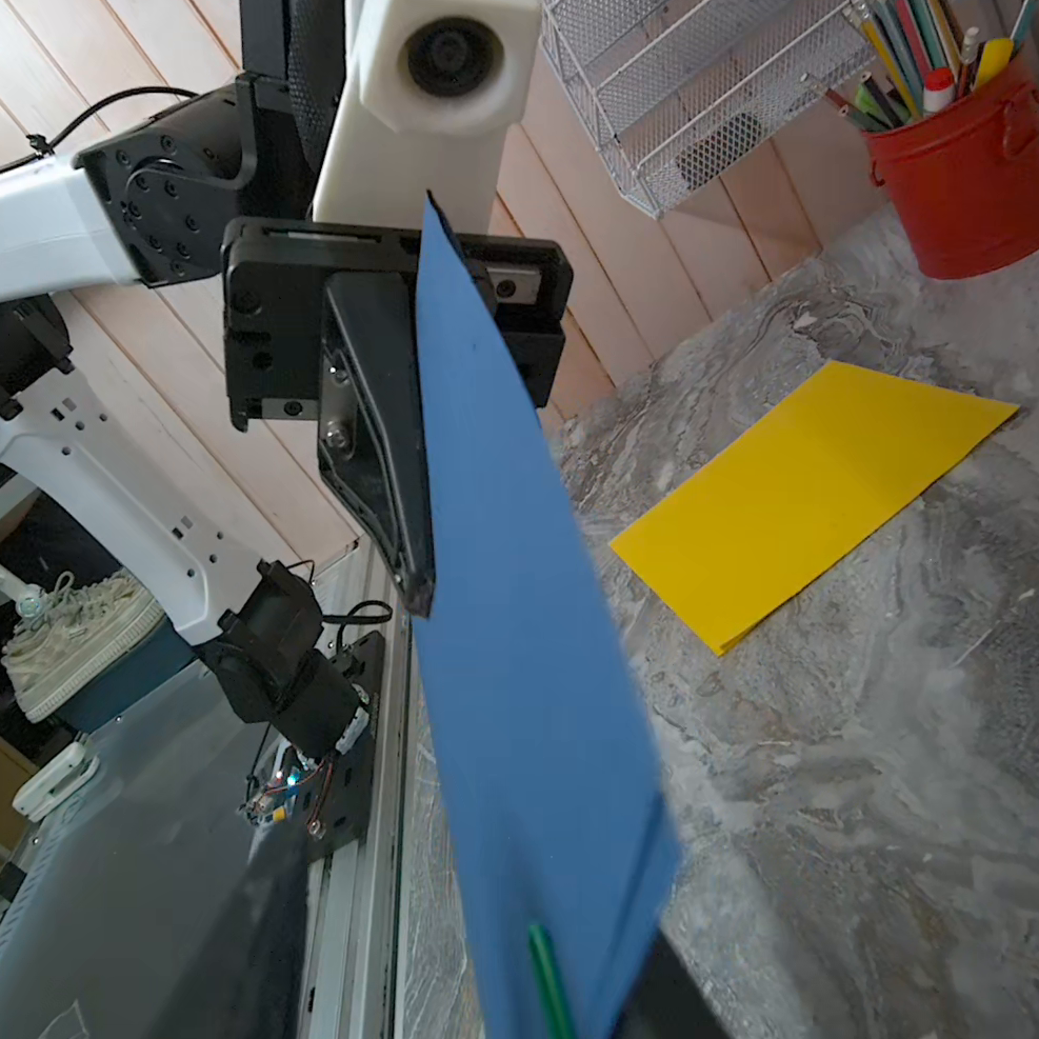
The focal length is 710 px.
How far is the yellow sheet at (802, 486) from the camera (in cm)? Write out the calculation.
True size ≈ 21.8 cm
Edge pixels: (665, 600), (926, 385)
Size in pixels = √((926 - 665)² + (600 - 385)²) = 338 px
Depth = focal length · true size / size in pixels = 710 · 21.8 / 338 = 45.8 cm
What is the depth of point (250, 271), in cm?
18.2
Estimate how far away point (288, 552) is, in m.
0.854
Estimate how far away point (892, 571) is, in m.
0.375
